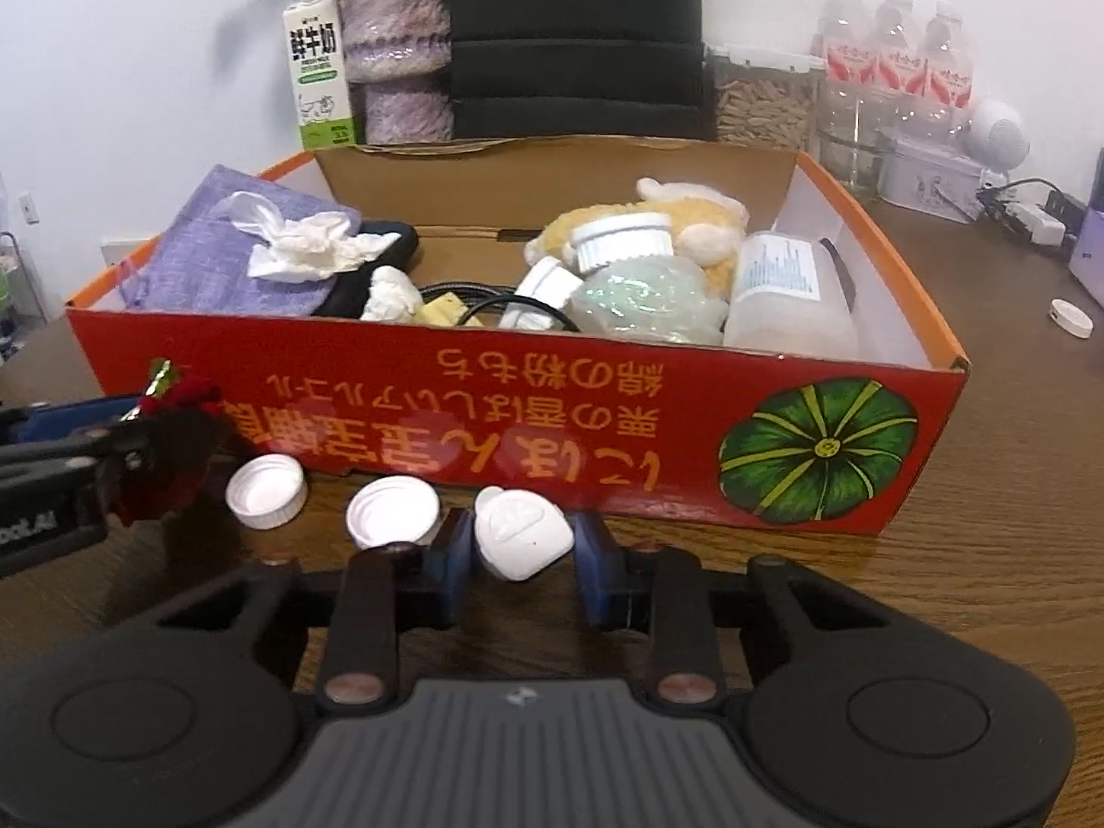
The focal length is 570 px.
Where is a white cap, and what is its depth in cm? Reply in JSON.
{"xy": [523, 536], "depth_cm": 16.5}
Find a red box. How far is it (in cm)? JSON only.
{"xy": [523, 402], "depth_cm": 15.6}
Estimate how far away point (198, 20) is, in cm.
65.6
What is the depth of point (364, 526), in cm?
17.5
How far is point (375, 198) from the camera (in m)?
0.374
